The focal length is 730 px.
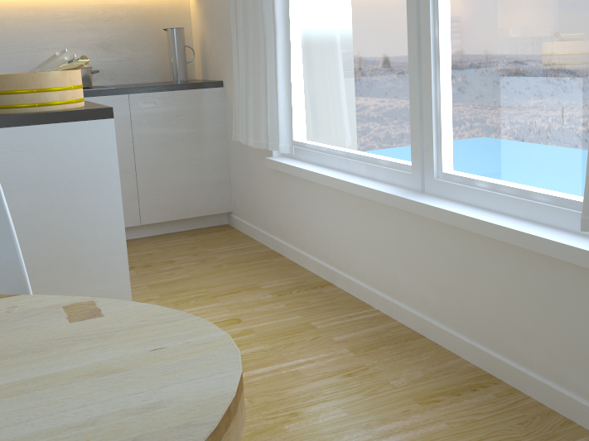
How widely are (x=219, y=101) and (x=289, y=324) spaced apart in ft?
6.62

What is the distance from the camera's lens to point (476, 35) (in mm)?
2444

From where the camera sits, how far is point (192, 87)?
4.54 m

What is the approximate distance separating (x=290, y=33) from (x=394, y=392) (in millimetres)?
2104

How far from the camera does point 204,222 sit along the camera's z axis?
483 cm

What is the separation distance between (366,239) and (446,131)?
69 centimetres

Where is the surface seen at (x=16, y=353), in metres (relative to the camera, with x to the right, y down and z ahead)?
(-0.38, 0.18, 1.02)

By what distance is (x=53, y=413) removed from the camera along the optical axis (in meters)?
0.84

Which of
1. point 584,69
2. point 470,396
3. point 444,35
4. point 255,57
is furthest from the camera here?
point 255,57

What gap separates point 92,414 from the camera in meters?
0.83

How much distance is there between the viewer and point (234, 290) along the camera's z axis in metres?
3.54

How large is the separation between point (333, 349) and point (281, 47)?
5.09 feet

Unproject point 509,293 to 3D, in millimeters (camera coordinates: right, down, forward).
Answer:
(691, 233, 2355)

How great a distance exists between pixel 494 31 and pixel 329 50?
1194 millimetres

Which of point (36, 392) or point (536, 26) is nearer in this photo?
point (36, 392)

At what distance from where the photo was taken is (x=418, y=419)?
2.24 meters

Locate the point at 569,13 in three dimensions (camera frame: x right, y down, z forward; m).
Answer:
(0.79, -0.59, 2.06)

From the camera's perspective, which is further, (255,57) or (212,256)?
(212,256)

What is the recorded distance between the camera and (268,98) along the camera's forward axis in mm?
3660

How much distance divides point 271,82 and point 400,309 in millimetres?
1358

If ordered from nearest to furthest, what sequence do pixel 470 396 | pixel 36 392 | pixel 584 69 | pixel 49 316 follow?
pixel 36 392
pixel 49 316
pixel 584 69
pixel 470 396

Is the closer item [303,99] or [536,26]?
[536,26]

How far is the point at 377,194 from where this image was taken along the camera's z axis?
2.94 m
